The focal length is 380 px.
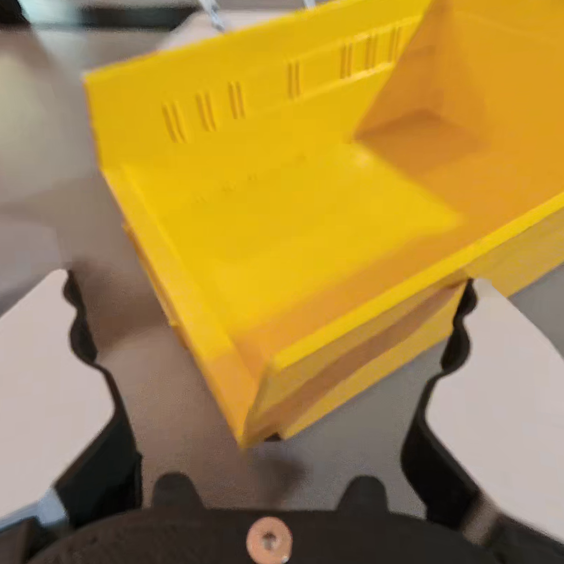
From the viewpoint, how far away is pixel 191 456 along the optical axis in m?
0.175

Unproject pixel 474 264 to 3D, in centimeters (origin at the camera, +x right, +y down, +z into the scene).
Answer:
(5.6, -0.5, 11.2)

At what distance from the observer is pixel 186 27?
1.761 ft

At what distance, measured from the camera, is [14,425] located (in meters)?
0.068

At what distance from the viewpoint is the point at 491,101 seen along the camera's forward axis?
293 millimetres

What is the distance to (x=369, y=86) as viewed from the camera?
30.2 centimetres

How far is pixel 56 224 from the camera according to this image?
28.7cm

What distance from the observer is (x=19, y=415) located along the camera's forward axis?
0.228 feet

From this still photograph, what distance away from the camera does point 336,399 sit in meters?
0.160

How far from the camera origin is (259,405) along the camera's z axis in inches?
4.15
